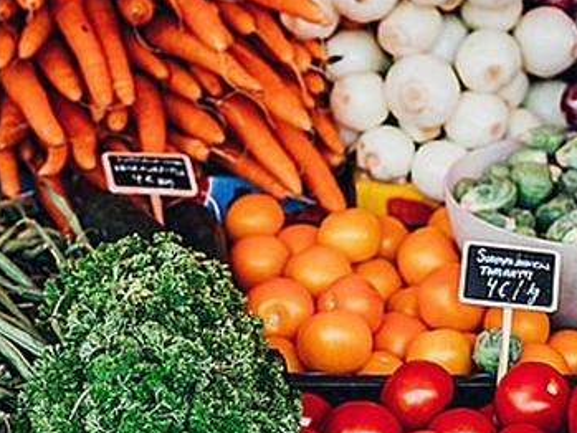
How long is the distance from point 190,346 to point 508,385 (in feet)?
2.00

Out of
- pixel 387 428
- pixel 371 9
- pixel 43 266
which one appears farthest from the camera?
pixel 371 9

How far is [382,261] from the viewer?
3.10 metres

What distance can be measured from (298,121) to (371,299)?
0.57 meters

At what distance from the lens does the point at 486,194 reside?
2883 millimetres

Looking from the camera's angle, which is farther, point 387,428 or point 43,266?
point 43,266

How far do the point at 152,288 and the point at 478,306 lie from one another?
0.88 m

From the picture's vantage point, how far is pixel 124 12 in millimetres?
3283

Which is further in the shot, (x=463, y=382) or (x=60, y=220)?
(x=60, y=220)

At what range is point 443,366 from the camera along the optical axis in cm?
271

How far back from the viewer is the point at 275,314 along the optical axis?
286 cm

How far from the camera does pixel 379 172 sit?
3.38 meters

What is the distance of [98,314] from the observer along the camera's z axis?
218cm

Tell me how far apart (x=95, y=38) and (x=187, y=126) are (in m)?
0.29

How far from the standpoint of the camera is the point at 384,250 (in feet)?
10.4

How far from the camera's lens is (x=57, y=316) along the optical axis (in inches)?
93.7

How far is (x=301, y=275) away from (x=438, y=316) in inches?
12.3

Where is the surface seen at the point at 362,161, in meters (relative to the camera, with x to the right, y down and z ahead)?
(0.17, -0.13, 3.39)

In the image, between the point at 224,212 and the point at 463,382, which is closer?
the point at 463,382

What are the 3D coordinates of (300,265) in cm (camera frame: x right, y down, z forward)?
(2, 10, 300)

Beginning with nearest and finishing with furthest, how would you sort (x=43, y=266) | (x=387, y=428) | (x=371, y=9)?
(x=387, y=428) < (x=43, y=266) < (x=371, y=9)

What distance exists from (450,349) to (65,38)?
1.14 m

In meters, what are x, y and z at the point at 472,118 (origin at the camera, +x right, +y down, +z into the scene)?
(0.42, -0.23, 3.31)
